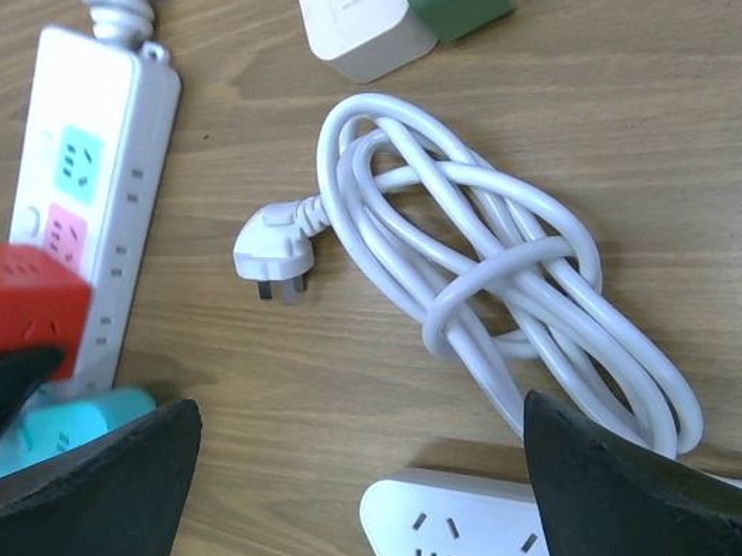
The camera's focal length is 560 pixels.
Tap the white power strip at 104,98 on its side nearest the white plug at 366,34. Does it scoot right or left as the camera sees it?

Left.

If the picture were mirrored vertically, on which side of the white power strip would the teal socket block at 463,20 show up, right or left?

Right.

